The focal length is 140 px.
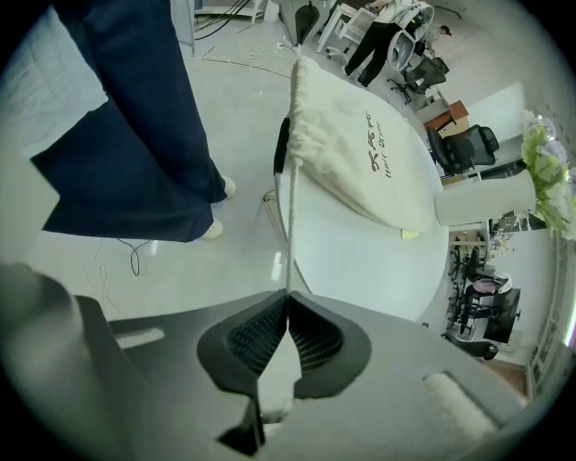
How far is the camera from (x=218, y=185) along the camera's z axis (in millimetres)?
625

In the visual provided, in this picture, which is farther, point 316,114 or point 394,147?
point 394,147

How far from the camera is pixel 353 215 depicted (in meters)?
0.154

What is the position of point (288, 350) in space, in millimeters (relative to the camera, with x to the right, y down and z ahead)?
(7, 742, 734)

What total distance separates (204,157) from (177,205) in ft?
0.655

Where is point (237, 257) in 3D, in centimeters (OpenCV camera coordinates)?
(-27.5, 15.0, 74.8)

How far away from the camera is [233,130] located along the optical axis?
744 millimetres

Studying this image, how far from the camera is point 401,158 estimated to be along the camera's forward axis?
19.4 centimetres

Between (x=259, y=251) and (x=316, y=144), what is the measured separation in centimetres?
71.0

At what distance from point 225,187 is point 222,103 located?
67.7cm

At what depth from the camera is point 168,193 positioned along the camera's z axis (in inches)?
10.21

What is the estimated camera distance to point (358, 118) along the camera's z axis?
0.161 m

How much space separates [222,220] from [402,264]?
778 mm

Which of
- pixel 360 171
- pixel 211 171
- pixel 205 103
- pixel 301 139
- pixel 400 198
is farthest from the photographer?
pixel 205 103

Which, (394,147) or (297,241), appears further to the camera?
(394,147)

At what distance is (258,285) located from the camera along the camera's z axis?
2.534 ft

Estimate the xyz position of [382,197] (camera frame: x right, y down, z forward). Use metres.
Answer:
(0.128, -0.044, 0.166)

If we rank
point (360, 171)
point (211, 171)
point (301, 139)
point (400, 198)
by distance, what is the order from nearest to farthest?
point (301, 139) → point (360, 171) → point (400, 198) → point (211, 171)

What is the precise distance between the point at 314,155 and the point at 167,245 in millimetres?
870

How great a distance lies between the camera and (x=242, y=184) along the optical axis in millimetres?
766

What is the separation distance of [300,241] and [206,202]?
0.651 m

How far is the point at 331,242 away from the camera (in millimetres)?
148

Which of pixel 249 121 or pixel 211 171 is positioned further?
pixel 249 121
